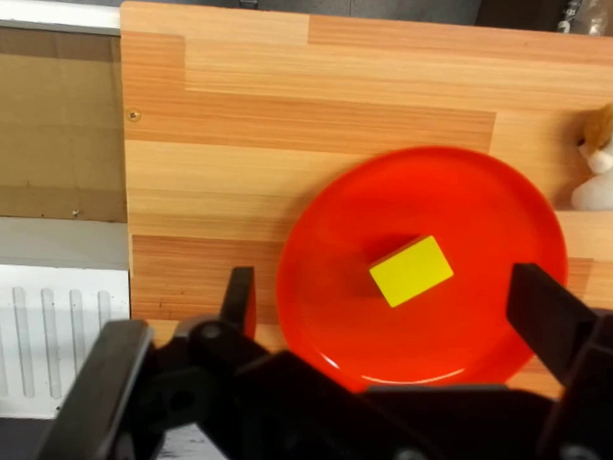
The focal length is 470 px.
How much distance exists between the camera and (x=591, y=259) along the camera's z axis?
323mm

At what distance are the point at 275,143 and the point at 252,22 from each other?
69 mm

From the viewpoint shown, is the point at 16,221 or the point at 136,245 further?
the point at 16,221

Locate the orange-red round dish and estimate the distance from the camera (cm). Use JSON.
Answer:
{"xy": [471, 197], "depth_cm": 30.1}

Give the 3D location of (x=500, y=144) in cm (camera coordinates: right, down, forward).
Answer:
(12.2, -5.4, 29.5)

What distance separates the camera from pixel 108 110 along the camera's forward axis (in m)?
0.368

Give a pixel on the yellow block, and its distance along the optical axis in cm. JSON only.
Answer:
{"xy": [411, 272], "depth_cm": 29.5}

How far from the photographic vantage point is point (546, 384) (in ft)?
1.159

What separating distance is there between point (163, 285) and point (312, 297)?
0.332 feet

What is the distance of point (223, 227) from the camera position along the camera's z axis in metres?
0.305

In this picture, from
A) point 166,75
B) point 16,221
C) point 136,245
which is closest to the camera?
point 166,75

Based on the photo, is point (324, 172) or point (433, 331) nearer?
point (324, 172)

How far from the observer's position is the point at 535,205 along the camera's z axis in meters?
0.291

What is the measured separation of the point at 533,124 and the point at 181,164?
0.221 m

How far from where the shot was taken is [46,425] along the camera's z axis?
12.99 inches

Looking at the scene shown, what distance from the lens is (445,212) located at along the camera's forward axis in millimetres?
305

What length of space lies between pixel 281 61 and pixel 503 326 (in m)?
0.231

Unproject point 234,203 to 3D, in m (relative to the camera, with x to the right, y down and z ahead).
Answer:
(-0.046, -0.017, 0.301)

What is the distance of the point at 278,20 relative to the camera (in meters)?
0.268
